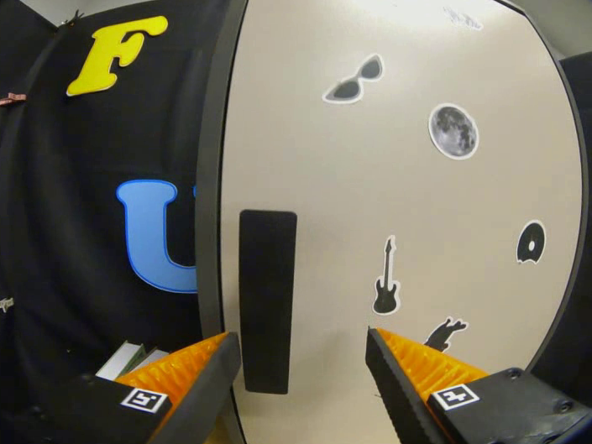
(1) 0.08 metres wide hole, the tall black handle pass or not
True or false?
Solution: True
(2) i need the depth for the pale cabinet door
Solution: 0.174 metres
